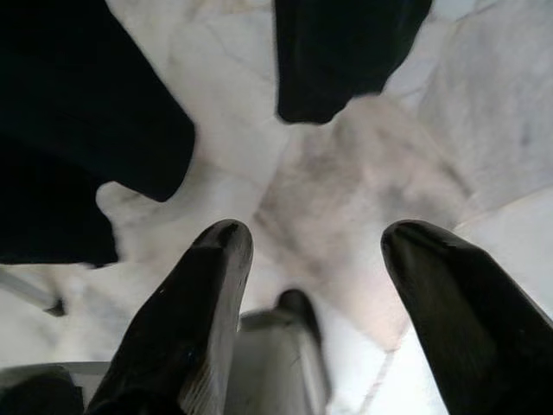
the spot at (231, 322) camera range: 73 millimetres
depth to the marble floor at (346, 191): 600 millimetres
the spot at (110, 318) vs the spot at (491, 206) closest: the spot at (491, 206)
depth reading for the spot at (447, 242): 76 millimetres
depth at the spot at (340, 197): 601 millimetres
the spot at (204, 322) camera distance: 58 millimetres
